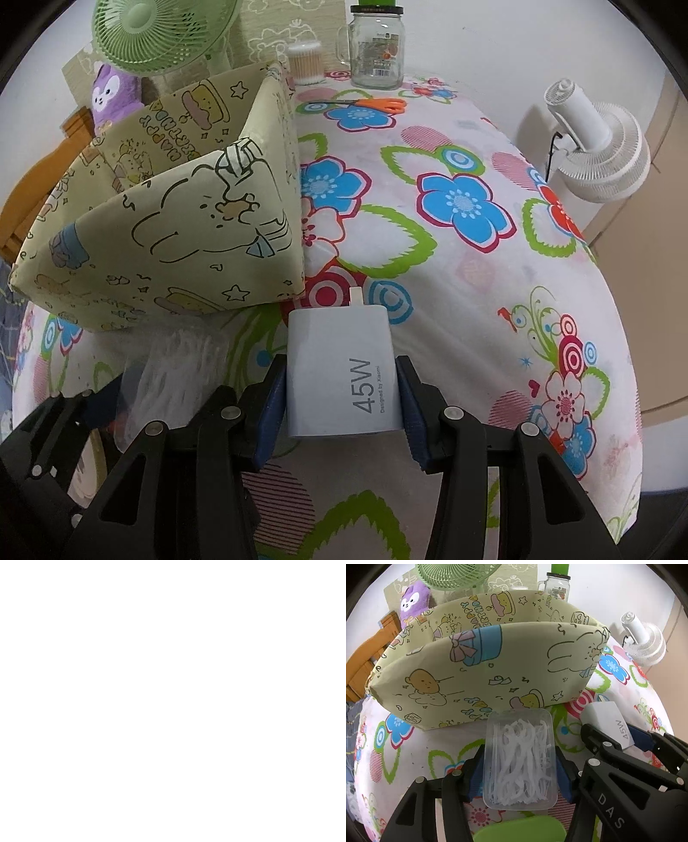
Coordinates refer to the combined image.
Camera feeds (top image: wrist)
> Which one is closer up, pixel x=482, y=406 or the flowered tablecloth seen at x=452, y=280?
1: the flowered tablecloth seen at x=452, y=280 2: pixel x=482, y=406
2
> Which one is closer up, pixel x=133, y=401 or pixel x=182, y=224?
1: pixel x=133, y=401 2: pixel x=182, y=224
2
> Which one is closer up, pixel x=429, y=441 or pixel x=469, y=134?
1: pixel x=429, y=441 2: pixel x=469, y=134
1
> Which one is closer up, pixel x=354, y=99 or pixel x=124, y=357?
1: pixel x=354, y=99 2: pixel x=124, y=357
2
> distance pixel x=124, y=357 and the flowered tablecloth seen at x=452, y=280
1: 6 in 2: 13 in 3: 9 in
3
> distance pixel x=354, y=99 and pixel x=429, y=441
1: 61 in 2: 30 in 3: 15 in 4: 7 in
3
